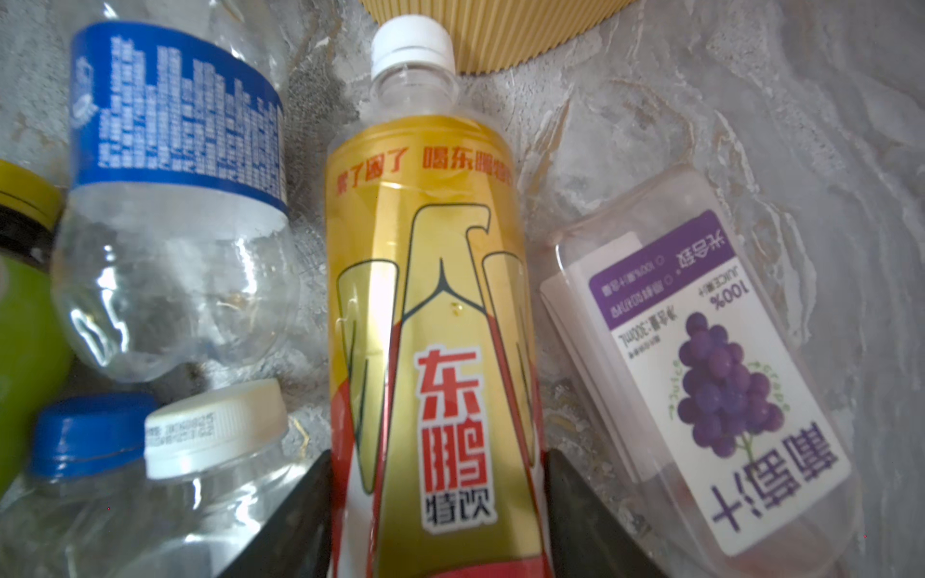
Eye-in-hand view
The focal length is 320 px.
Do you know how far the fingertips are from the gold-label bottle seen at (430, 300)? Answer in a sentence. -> The gold-label bottle seen at (430, 300) sits 5.0 centimeters from the gripper's fingertips.
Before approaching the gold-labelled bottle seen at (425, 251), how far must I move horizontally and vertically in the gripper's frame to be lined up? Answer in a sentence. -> Aligning the claw with the gold-labelled bottle seen at (425, 251) in the gripper frame takes 0.2 centimeters to the left and 5.9 centimeters up.
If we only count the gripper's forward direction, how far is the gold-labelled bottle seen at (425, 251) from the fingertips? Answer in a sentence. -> Ignoring sideways offset, the gold-labelled bottle seen at (425, 251) is ahead of the fingertips along the gripper's axis by 1.1 centimeters.
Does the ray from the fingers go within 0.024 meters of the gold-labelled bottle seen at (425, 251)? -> No.
